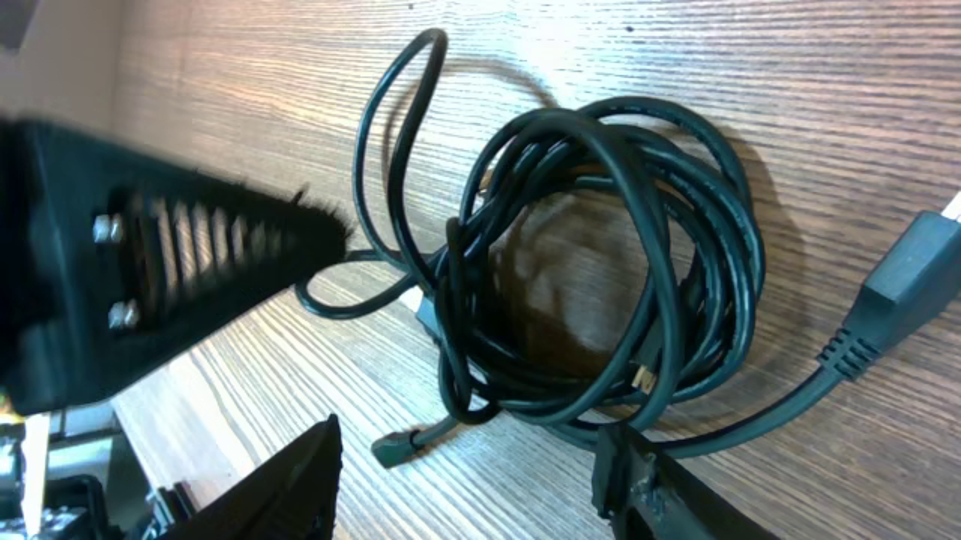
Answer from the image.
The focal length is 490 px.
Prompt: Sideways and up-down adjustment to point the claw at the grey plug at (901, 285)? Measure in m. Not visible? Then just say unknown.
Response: right: 0.091, then up: 0.025

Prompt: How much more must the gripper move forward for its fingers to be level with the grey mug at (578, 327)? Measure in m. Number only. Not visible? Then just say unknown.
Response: unknown

